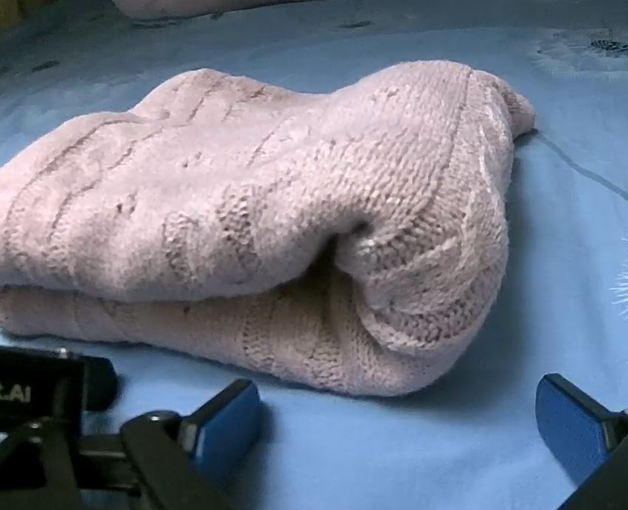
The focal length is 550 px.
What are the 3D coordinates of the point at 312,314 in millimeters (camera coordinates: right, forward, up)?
(0, 162, -17)

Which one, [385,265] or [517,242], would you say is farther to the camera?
[517,242]

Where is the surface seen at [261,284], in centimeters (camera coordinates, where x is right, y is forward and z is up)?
(-1.4, 14.9, -0.8)

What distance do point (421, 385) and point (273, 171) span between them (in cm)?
7.0

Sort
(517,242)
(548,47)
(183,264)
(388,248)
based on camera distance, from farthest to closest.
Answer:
(548,47), (517,242), (183,264), (388,248)

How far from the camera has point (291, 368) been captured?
162 mm

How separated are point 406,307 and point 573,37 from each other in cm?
49.6

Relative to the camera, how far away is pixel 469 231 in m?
0.124

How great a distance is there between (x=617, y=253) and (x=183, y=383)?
0.170m

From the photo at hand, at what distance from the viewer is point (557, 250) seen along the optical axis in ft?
0.666

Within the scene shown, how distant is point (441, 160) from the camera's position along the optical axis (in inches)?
5.22

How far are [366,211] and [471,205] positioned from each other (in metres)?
0.026

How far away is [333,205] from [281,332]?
2.14 inches

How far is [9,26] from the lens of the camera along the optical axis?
1334mm

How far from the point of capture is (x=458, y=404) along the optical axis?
153 millimetres

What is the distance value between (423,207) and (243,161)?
0.086 m

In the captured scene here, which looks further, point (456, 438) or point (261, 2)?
point (261, 2)

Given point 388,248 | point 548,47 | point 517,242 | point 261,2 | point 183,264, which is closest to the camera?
point 388,248

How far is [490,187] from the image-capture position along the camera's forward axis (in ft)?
0.440

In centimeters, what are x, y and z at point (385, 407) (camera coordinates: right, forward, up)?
(2.0, 15.6, -4.5)

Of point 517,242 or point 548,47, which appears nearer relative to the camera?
point 517,242

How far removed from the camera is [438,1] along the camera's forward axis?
2.600 feet

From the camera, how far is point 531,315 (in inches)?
6.95
